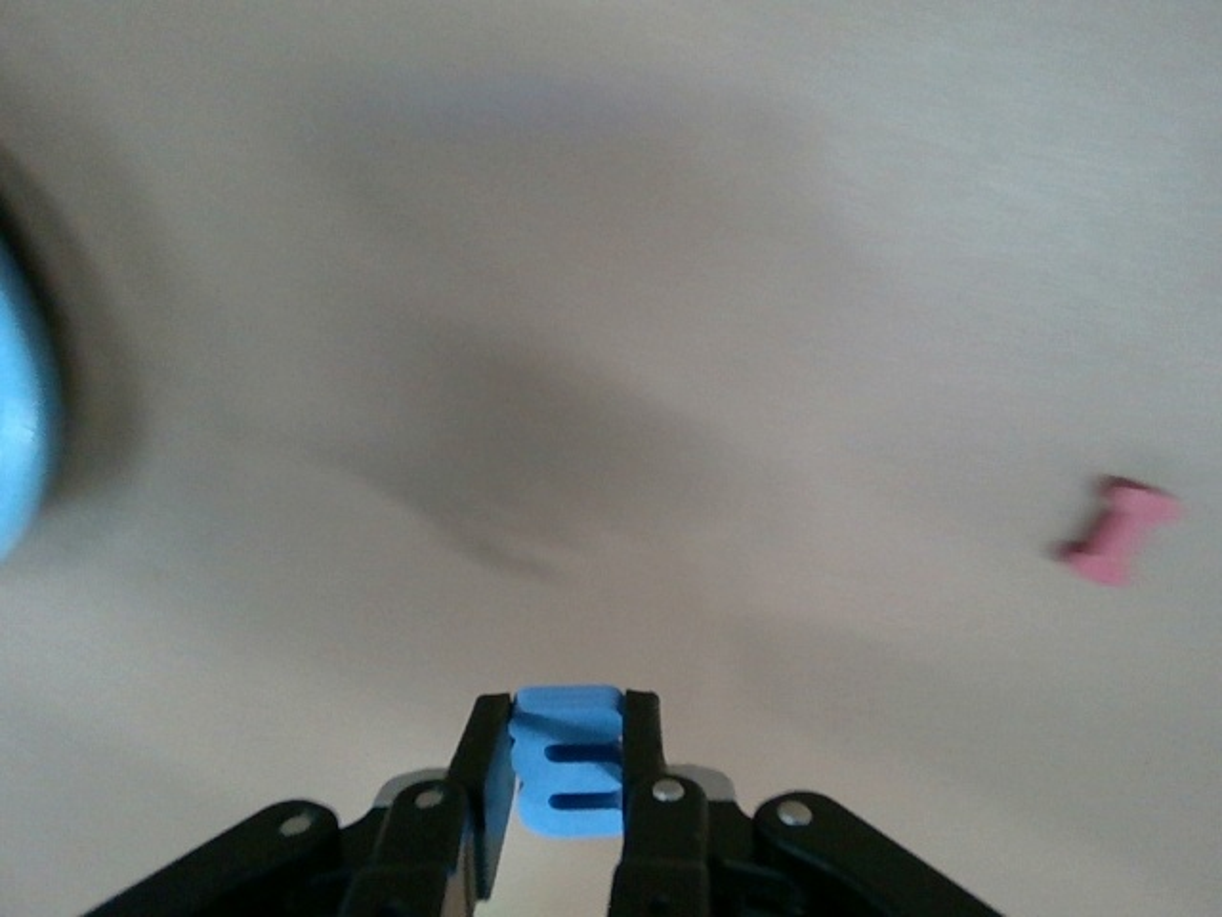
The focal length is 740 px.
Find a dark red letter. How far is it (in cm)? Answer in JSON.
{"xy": [1116, 532], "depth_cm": 21.6}
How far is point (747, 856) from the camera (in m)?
0.108
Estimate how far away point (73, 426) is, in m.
0.263
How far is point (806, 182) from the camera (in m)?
0.193
